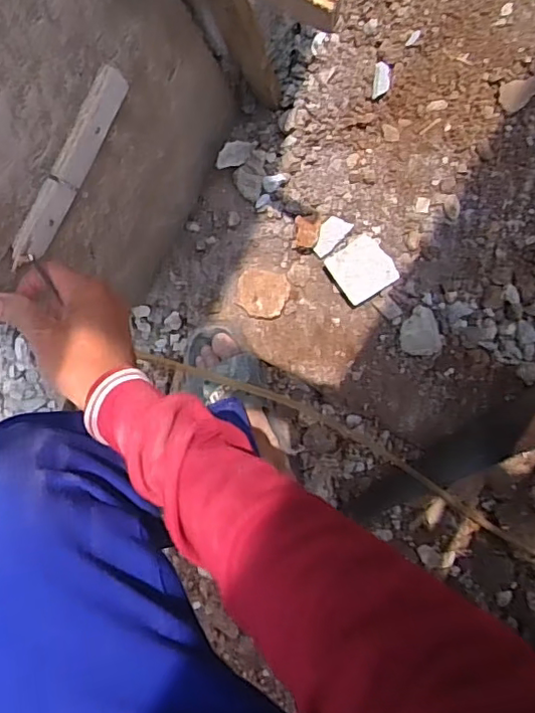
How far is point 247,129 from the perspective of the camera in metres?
0.760

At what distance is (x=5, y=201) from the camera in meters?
0.388

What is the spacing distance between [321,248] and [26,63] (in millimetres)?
489

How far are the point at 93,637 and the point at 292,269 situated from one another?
20.89 inches

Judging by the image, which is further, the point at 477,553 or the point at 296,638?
the point at 477,553

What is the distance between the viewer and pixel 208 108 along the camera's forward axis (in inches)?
25.24

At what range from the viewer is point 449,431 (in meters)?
0.788

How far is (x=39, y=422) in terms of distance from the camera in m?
0.426

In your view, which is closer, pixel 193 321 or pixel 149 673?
pixel 149 673

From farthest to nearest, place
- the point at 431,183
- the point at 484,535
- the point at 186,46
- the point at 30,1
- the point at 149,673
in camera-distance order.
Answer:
the point at 484,535, the point at 431,183, the point at 186,46, the point at 149,673, the point at 30,1

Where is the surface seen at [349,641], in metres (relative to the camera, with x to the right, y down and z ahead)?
(0.038, 0.134, 0.295)

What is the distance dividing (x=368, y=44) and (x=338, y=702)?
676 millimetres

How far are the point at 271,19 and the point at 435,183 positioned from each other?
0.909ft

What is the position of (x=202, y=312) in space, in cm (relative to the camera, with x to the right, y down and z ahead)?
(-9.2, -6.4, 81.7)

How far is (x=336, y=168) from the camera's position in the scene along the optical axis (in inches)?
29.24

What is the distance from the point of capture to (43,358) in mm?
419

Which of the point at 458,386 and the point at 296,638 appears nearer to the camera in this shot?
the point at 296,638

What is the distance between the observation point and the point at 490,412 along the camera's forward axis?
0.784m

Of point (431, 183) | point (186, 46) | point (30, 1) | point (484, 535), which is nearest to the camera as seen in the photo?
point (30, 1)

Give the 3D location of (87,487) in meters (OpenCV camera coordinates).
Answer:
(-0.123, 0.088, 0.406)

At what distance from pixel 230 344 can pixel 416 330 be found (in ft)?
0.797

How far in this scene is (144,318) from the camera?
85.8 cm

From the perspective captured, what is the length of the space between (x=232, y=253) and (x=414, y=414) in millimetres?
326
